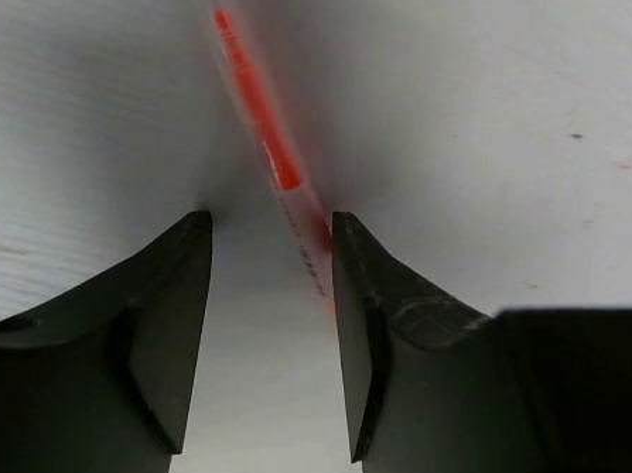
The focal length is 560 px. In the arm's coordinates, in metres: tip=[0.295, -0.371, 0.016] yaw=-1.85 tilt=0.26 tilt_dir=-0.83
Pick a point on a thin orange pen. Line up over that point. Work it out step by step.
Thin orange pen: pixel (258, 120)
Spot straight below the gripper: (268, 217)
Error right in the picture ≈ -0.001 m
Error up in the picture ≈ 0.032 m
Picture right, in the arm's axes = (cos(yaw), sin(yaw)) = (cos(-1.85), sin(-1.85)) = (-0.276, -0.961)
Picture up, in the arm's axes = (-sin(yaw), cos(yaw)) = (0.961, -0.276)
Move = error right × picture right + error up × picture up = -0.001 × (-0.276, -0.961) + 0.032 × (0.961, -0.276) = (0.031, -0.008) m
Goal = tip + move = (0.295, -0.371) + (0.031, -0.008) = (0.326, -0.379) m
Distance to move = √(0.031² + (-0.008)²) = 0.032 m
Already lined up (within 0.02 m)? 0.032 ≥ 0.02, so no
